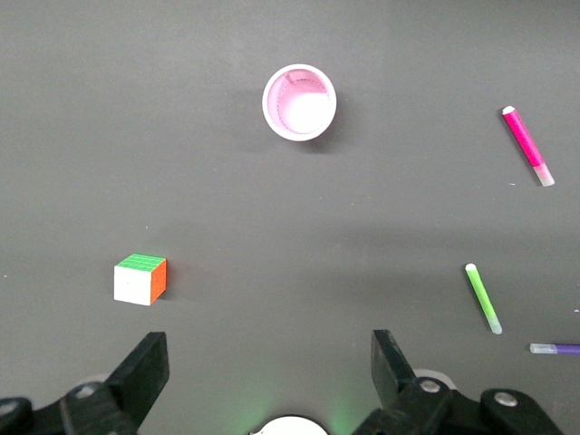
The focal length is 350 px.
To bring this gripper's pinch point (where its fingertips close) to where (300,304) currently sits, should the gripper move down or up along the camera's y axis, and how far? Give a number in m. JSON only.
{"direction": "down", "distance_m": 0.081}

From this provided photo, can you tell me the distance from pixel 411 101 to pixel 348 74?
3.92 inches

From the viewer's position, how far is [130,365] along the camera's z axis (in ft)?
0.397

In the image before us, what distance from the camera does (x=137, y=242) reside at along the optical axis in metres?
0.600

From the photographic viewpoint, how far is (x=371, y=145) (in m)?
0.524

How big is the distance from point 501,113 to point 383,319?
365 millimetres

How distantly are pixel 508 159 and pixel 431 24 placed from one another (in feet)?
0.729

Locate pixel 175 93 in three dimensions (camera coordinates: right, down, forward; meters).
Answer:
(-0.178, -0.194, 0.531)

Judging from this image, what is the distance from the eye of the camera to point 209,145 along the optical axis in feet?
1.791

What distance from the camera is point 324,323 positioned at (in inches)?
23.90

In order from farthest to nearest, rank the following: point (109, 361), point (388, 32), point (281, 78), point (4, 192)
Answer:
point (109, 361), point (4, 192), point (388, 32), point (281, 78)

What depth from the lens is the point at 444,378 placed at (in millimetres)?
613

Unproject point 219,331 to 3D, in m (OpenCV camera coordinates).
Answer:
(-0.131, 0.198, 0.630)

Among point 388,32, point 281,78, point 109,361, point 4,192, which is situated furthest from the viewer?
point 109,361

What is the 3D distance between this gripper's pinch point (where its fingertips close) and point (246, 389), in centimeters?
56.0

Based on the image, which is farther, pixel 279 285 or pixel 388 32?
pixel 279 285

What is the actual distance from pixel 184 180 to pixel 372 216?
0.306 metres

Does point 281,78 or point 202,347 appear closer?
point 281,78

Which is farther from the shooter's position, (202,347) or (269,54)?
(202,347)

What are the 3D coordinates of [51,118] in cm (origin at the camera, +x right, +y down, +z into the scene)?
(-38.7, -16.5, 55.7)

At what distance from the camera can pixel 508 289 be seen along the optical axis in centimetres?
56.3

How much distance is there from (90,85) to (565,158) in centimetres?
71.9

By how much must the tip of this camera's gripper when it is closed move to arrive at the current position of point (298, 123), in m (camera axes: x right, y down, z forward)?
(0.019, -0.207, 0.357)

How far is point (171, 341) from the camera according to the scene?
0.645 m

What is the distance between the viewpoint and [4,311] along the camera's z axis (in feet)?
2.168

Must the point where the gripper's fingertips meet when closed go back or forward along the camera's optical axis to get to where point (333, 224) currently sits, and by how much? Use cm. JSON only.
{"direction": "forward", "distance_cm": 39.7}

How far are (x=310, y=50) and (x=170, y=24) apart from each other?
0.207 m
